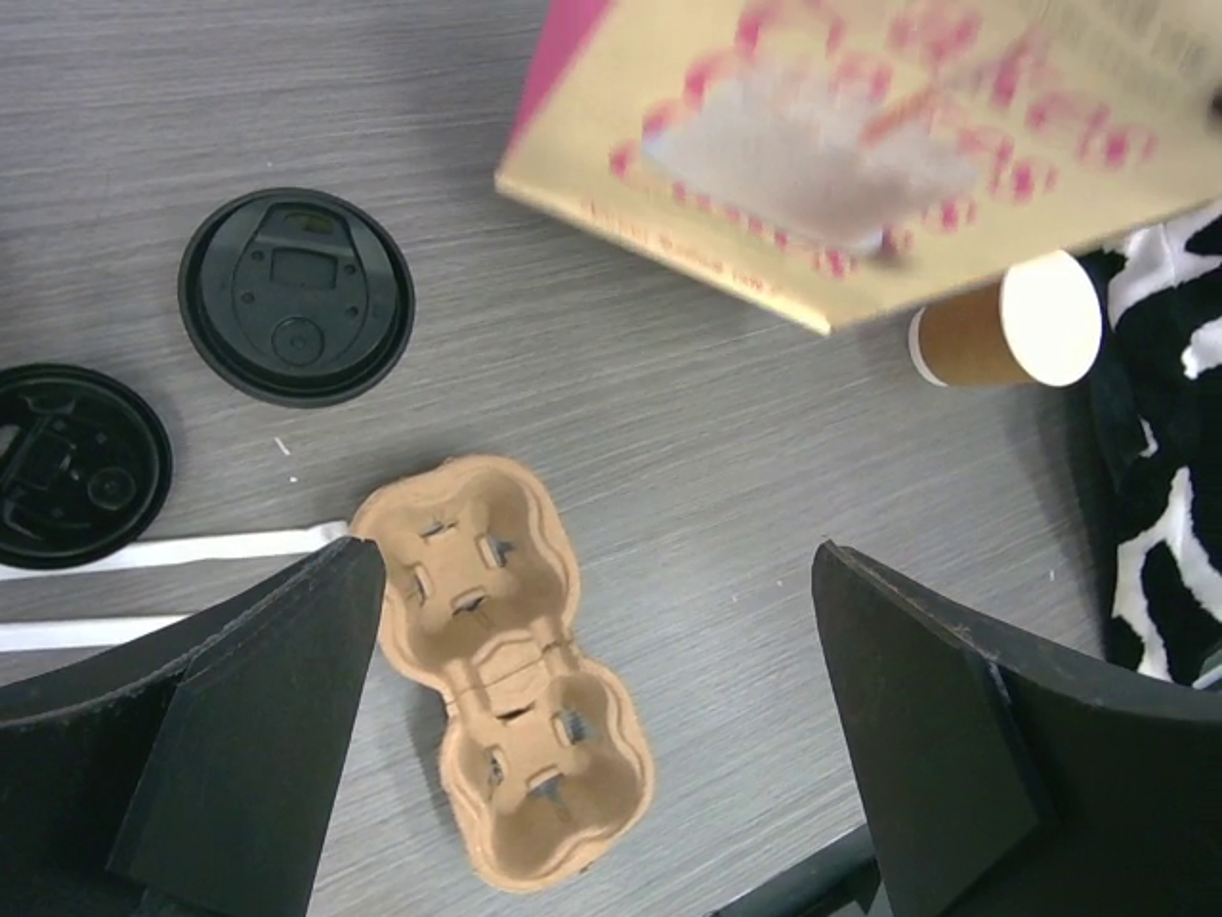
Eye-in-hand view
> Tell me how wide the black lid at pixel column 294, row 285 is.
Around 8.7 centimetres across.
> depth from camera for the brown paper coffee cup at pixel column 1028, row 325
45.7 centimetres from the camera.
